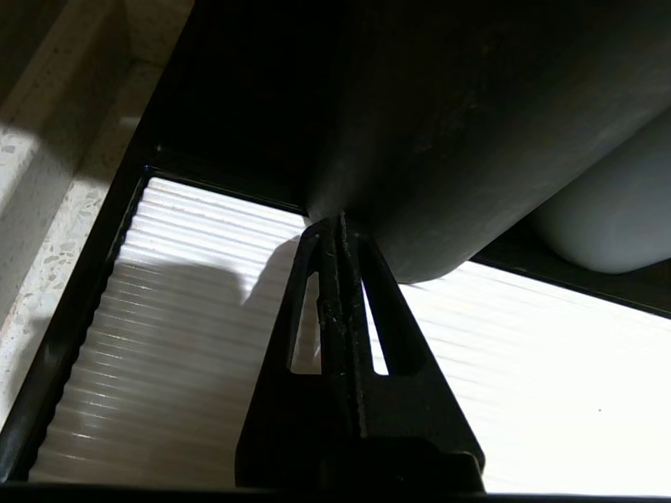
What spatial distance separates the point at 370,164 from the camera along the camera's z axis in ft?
0.364

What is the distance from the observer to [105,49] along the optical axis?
18.8cm

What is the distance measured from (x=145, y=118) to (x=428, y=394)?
0.134 m

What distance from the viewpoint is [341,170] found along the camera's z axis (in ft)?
0.403

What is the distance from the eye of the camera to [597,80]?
75mm

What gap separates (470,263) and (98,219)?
0.126 metres

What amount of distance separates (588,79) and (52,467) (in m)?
0.141

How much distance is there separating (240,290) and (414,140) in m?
0.072

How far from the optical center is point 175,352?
127 millimetres

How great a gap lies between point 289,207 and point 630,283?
0.133 meters

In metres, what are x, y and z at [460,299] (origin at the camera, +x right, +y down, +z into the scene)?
(0.042, 0.016, 0.160)

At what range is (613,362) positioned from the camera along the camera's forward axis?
6.60 inches

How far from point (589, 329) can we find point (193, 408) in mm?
139

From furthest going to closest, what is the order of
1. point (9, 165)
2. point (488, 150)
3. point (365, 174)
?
point (9, 165)
point (365, 174)
point (488, 150)

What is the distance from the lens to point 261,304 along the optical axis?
140 millimetres

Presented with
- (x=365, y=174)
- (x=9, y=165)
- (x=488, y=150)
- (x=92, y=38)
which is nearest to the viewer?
(x=488, y=150)

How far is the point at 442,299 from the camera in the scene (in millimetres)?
158

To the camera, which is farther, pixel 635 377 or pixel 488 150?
pixel 635 377

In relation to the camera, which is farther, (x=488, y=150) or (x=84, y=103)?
(x=84, y=103)

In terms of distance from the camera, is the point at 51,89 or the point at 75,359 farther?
the point at 51,89

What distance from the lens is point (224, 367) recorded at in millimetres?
130

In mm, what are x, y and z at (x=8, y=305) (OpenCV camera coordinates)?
(-119, 20, 156)

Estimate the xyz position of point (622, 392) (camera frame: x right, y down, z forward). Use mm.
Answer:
(98, 49, 164)
